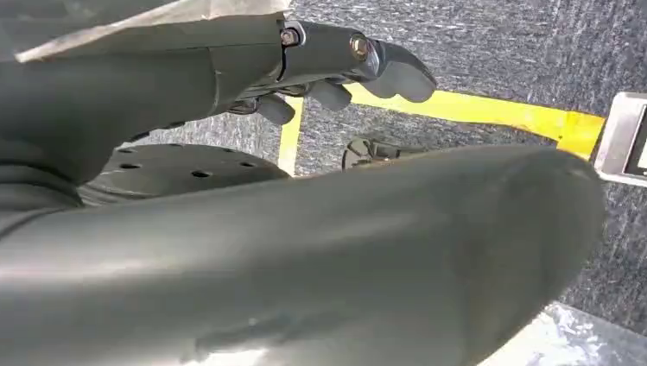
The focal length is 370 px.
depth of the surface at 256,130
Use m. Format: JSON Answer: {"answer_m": 0.780}
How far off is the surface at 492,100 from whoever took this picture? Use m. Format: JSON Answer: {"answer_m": 0.531}
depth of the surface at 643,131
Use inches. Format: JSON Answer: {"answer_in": 17.4}
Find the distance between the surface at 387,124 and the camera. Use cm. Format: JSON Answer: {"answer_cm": 62.9}
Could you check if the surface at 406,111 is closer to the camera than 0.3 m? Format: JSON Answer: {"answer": false}
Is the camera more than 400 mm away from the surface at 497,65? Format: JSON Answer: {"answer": true}
